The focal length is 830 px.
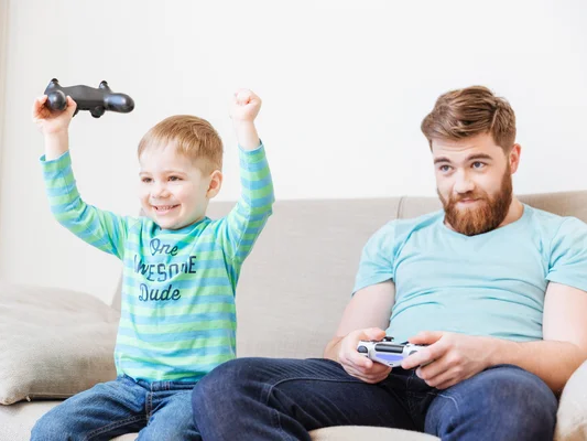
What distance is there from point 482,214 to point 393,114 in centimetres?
72

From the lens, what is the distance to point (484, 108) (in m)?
1.76

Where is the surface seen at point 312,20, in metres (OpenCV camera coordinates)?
(0.06, -0.63, 2.60)

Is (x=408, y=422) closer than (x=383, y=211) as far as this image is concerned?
Yes

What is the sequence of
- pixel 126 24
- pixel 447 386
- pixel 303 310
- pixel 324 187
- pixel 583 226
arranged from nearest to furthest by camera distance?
pixel 447 386 < pixel 583 226 < pixel 303 310 < pixel 324 187 < pixel 126 24

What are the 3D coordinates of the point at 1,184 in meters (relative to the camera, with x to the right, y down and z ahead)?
(-1.25, -0.15, 3.56)

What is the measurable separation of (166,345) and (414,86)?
3.80 feet

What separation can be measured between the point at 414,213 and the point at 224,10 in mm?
1191

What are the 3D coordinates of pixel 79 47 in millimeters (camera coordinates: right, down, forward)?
(-856, -691, 3320)

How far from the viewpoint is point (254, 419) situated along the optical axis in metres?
1.34

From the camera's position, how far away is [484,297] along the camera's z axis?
1651 millimetres

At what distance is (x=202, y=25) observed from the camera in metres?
2.90

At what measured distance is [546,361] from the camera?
4.76ft

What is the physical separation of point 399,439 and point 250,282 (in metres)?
0.95

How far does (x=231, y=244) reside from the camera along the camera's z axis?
1.62 meters

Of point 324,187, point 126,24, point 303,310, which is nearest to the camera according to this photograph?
point 303,310

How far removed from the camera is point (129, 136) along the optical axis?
313 cm

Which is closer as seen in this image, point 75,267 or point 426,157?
point 426,157

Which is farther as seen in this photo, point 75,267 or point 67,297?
point 75,267

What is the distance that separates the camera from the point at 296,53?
8.63 ft

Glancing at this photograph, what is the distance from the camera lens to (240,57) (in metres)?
2.77

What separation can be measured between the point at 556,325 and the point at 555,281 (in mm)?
104

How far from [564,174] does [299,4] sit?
1.03 metres
